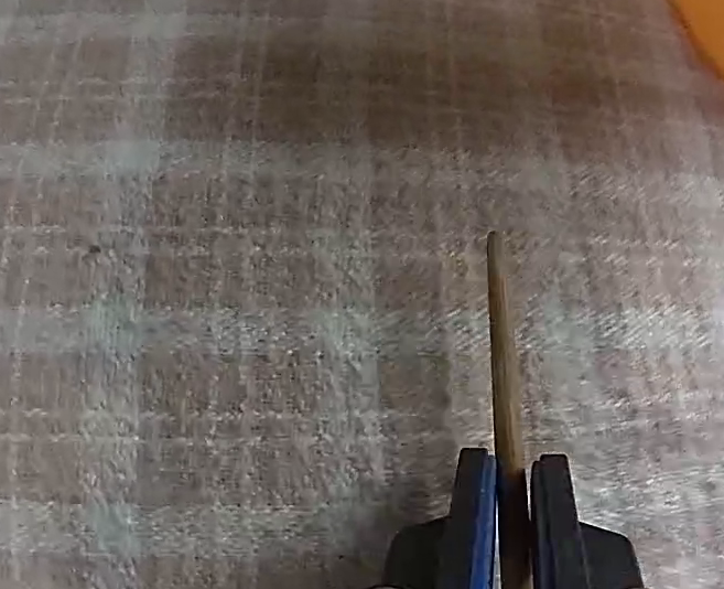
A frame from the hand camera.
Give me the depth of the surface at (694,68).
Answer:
18.3 cm
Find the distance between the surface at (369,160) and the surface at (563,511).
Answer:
9.2 cm
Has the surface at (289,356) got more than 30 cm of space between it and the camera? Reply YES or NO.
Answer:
NO
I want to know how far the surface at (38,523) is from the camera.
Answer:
11.8 cm
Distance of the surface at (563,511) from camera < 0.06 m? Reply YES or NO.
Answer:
NO
